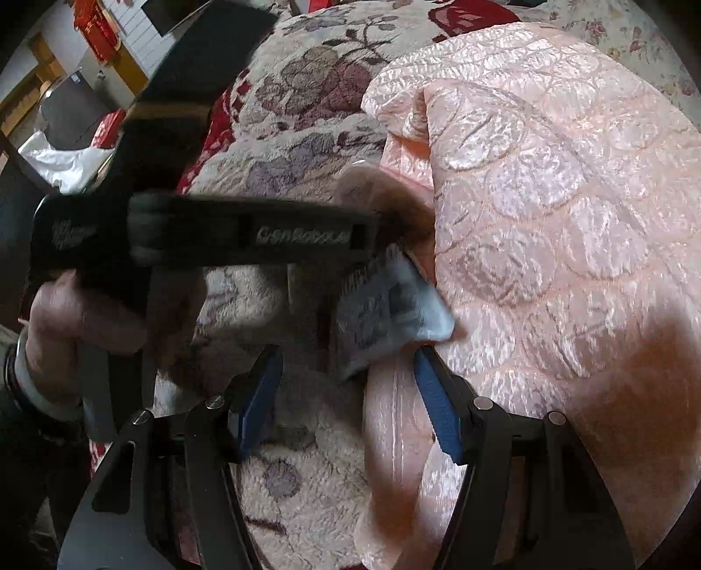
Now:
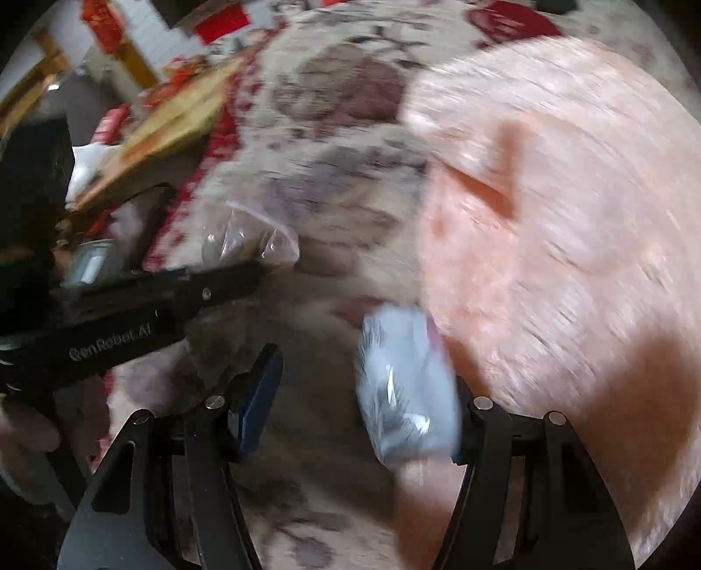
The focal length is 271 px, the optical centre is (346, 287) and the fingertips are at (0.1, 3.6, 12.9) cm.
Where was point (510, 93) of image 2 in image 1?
[448, 74]
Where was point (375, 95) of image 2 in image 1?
[348, 89]
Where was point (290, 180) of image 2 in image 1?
[274, 162]
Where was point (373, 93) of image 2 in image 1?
[345, 88]
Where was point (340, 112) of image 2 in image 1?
[318, 106]
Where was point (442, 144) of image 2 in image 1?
[391, 120]
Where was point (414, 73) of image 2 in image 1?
[379, 68]
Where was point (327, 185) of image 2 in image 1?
[303, 163]
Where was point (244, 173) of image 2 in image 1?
[236, 160]
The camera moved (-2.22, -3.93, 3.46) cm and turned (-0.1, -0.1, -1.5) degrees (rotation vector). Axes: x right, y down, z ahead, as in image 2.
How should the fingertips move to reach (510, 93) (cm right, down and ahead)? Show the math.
Match in image 1: (448, 74)
Lens distortion: too large to triangulate
Depth ≈ 12.0 cm
Right of the camera ≈ 10.8 cm
Down from the camera ≈ -12.9 cm
From the fingertips = (right, down, depth) − fingertips = (10.8, -12.9, 12.0) − (0.1, 3.6, 12.9) = (10.7, -16.5, -0.9) cm
If I closed now, would that point be between the fingertips? no
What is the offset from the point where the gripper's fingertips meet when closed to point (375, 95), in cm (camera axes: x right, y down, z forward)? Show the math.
Match in image 1: (348, 89)
Lens distortion: too large to triangulate
Depth ≈ 23.1 cm
Right of the camera ≈ 3.0 cm
Down from the camera ≈ -20.2 cm
From the fingertips = (right, down, depth) − fingertips = (3.0, -20.2, 23.1) − (0.1, 3.6, 12.9) = (2.9, -23.8, 10.2) cm
If I closed now, would that point be between the fingertips? no
